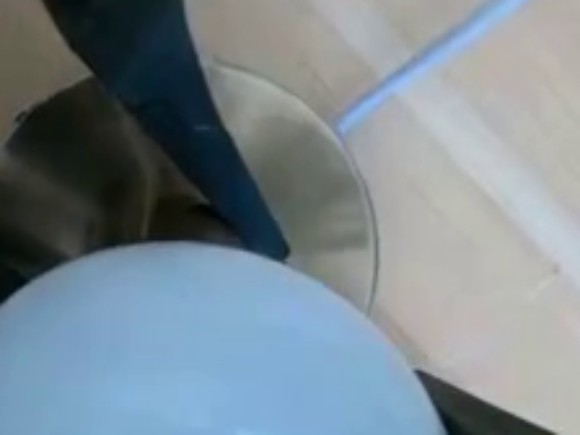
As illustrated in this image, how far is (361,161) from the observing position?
0.209m

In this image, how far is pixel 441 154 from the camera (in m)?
0.212

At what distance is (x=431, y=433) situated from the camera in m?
0.086

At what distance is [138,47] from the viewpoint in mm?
126

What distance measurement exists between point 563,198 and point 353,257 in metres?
0.051

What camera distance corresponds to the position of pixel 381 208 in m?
0.212

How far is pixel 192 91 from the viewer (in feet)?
0.456

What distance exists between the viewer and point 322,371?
3.14 inches

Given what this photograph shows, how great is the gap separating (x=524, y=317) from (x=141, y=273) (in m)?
0.160

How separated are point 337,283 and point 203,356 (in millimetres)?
135

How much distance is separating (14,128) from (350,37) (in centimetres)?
8.0

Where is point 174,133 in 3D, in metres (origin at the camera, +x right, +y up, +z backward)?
(-0.020, 0.014, -0.143)

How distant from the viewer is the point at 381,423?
81 mm

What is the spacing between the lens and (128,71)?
0.126 meters

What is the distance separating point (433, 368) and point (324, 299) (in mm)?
143

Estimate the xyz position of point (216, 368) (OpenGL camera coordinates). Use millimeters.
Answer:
(-7, -14, -76)

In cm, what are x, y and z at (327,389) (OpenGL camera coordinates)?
(0.3, -1.6, -7.9)

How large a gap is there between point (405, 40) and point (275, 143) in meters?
0.037
